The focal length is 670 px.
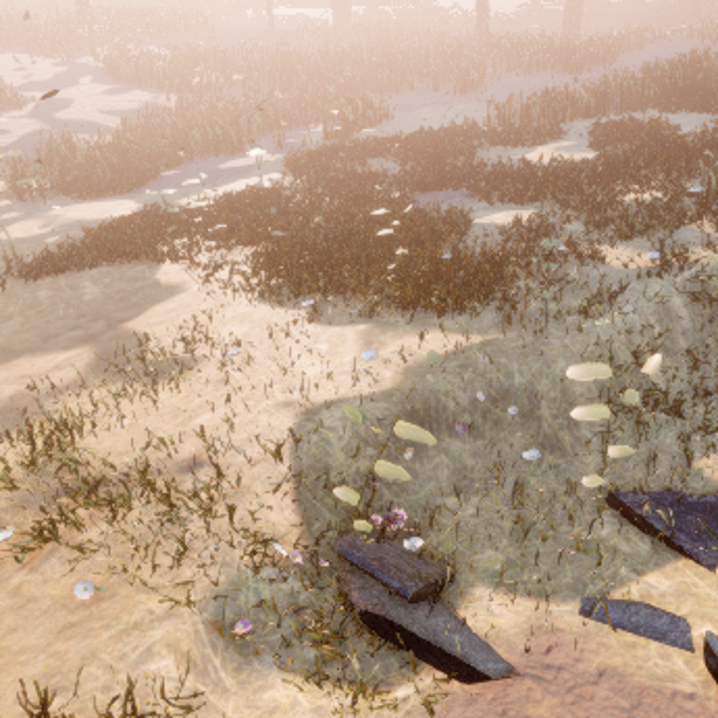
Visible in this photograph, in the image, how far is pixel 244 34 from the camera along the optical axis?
5581 centimetres

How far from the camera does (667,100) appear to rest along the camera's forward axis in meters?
26.5

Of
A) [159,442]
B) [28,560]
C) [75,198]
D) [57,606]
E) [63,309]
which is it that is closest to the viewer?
[57,606]

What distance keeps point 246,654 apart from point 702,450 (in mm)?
6050

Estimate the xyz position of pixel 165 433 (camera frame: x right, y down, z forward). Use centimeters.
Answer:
(-252, 103, 881)

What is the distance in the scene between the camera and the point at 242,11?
8241cm

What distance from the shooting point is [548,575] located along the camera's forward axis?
649cm

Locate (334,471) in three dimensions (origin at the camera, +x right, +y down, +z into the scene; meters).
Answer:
(-0.29, 1.37, 7.84)

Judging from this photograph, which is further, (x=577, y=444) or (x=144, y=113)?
(x=144, y=113)

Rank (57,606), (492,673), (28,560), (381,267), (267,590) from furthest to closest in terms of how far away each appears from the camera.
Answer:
1. (381,267)
2. (28,560)
3. (57,606)
4. (267,590)
5. (492,673)

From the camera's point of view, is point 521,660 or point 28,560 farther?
point 28,560

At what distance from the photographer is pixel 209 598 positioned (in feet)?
20.7

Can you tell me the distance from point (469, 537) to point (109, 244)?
12.7 m

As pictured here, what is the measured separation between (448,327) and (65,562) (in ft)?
19.8

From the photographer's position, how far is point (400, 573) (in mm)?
6259

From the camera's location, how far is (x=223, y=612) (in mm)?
6116

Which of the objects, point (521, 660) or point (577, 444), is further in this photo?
point (577, 444)

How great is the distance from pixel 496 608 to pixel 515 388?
10.6 feet

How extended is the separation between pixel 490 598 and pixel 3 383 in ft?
31.0

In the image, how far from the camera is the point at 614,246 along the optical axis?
488 inches

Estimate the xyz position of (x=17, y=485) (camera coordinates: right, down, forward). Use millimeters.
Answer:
(-4312, 1652, 8503)

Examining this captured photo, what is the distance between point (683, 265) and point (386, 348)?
16.6 feet

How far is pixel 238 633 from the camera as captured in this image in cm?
617
